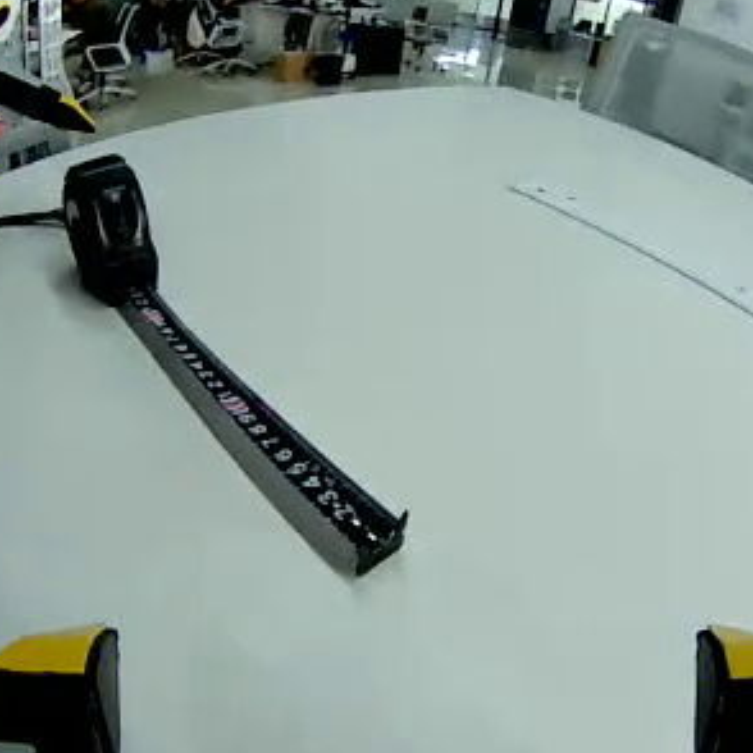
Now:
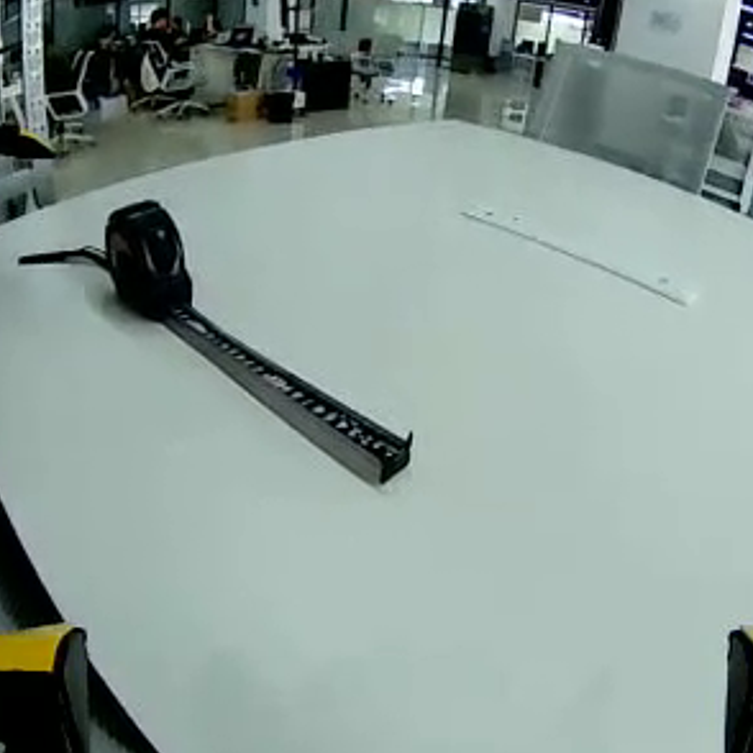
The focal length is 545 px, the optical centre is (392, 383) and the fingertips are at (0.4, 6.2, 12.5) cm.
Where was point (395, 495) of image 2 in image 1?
[375, 593]
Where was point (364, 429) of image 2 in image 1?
[343, 492]
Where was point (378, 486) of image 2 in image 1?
[353, 579]
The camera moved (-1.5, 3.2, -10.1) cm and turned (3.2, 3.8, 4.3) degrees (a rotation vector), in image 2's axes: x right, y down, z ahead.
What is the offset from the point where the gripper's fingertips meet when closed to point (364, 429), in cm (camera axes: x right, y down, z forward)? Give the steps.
In image 1: (343, 492)
Lens distortion: small
Without the rotation = (343, 492) rotated by (-3.2, -3.8, -4.3) degrees = (315, 530)
Shift in y = 530 - 429 = 101 px
Pixels from centre = 530 - 383 = 147 px
Depth = (focal length * move down - pixels from centre * move ahead) / shift = (545 * 3.2 - 147 * (-10.1)) / 101 = (1744 - (-1484.7)) / 101 = 3228.7 / 101 = 32.0 cm
Right of the camera = (x - centre x) * depth / focal length = (364 - 392) * 32.0 / 545 = -1.6 cm
Down from the camera = (y - centre y) * depth / focal length = (429 - 383) * 32.0 / 545 = 2.7 cm
From the fingertips = (right, down, depth) - fingertips = (-1.6, 2.7, 32.0) - (0.4, 6.2, 12.5) = (-2.0, -3.5, 19.5) cm
Between the fingers? no
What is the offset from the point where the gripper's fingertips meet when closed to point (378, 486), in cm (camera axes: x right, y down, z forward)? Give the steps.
In image 1: (353, 579)
Lens distortion: small
Without the rotation = (353, 579) rotated by (-3.2, -3.8, -4.3) degrees = (332, 619)
Shift in y = 619 - 486 = 133 px
Pixels from centre = 619 - 383 = 236 px
Depth = (focal length * move down - pixels from centre * move ahead) / shift = (545 * 3.2 - 236 * (-10.1)) / 133 = (1744 - (-2383.6)) / 133 = 4127.6 / 133 = 31.0 cm
Right of the camera = (x - centre x) * depth / focal length = (378 - 392) * 31.0 / 545 = -0.8 cm
Down from the camera = (y - centre y) * depth / focal length = (486 - 383) * 31.0 / 545 = 5.9 cm
From the fingertips = (right, down, depth) - fingertips = (-0.8, 5.9, 31.0) - (0.4, 6.2, 12.5) = (-1.2, -0.3, 18.5) cm
Between the fingers? no
